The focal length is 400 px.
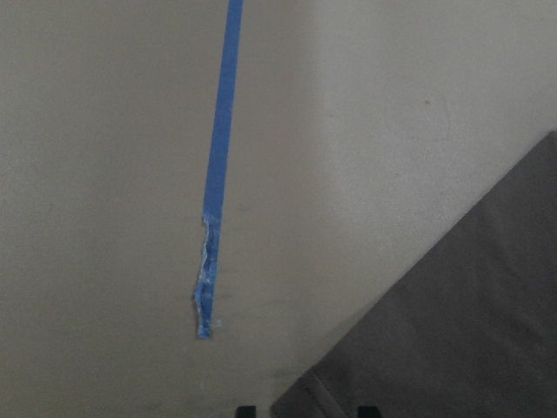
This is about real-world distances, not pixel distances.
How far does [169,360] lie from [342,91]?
6.93 inches

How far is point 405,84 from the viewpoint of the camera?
0.250 meters

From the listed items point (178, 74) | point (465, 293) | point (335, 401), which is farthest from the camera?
point (178, 74)

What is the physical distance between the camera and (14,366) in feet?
0.554

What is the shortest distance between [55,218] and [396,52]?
0.735 feet

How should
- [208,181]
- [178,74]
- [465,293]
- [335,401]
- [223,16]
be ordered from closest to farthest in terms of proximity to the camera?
[335,401]
[465,293]
[208,181]
[178,74]
[223,16]

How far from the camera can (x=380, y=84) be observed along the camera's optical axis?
249 mm

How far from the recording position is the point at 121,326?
178mm

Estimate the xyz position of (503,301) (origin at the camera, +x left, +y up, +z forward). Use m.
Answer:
(-0.106, -0.043, 0.190)

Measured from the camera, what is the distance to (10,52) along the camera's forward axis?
0.820 ft

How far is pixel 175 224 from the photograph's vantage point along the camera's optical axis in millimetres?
202

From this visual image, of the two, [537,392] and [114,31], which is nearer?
[537,392]

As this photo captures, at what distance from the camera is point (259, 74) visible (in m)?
0.249

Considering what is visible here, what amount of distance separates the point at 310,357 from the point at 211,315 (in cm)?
4.7

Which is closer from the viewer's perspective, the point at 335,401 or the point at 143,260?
the point at 335,401

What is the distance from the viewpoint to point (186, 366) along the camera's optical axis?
172 millimetres

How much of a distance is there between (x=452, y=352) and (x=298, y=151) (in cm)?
12.4

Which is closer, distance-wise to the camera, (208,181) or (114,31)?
(208,181)

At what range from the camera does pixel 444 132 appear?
0.235 metres

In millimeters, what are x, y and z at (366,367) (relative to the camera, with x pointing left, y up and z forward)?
(-38, -67, 175)

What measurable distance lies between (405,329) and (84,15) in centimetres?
27.4

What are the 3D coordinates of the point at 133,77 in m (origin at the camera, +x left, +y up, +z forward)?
(0.088, 0.081, 0.244)

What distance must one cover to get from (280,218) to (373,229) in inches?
1.86
